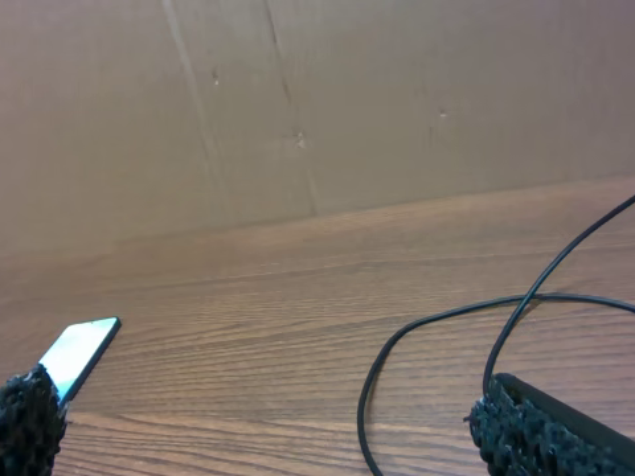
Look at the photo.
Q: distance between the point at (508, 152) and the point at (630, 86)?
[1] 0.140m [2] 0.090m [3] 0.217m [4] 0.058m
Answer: 1
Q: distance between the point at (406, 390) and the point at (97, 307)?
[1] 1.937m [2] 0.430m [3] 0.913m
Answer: 2
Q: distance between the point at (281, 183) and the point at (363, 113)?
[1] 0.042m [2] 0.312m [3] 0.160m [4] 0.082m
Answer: 3
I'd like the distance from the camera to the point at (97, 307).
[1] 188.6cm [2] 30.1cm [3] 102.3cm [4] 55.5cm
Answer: 4
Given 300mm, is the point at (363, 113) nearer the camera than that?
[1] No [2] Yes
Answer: 1
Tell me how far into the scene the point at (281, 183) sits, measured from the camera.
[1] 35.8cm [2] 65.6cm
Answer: 2
